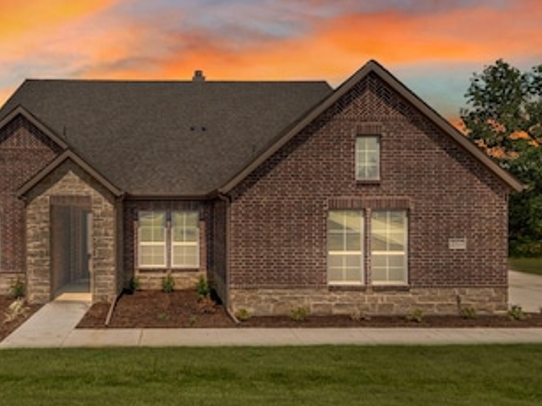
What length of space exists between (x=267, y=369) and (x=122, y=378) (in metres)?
2.97

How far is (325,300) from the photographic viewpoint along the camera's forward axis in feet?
62.7

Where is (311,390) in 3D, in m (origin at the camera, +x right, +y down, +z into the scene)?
(0.69, 3.39, 11.38)

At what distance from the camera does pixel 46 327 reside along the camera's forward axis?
16.3 meters

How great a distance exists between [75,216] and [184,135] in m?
5.74

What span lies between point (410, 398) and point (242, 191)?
912 centimetres

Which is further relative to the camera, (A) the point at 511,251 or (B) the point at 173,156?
(A) the point at 511,251

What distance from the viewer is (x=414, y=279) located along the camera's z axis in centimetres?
1966

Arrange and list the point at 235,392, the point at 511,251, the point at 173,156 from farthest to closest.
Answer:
the point at 511,251, the point at 173,156, the point at 235,392

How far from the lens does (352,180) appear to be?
19477 millimetres

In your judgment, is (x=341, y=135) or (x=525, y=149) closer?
(x=341, y=135)

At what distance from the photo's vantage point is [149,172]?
23.9m

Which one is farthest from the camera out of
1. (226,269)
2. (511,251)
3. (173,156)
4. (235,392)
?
(511,251)

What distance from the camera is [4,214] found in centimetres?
2204

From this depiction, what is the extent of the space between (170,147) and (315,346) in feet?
42.0

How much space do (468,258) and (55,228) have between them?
13.4 m

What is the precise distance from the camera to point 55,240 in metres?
20.6

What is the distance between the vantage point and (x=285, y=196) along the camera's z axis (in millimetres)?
19088

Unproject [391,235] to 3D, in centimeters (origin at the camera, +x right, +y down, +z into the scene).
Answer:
(360, 101, 1982)

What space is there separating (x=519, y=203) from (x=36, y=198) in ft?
123

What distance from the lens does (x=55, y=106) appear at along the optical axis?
26.4 meters

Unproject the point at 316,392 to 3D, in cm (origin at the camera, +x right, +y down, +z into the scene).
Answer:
(78, 339, 1127)
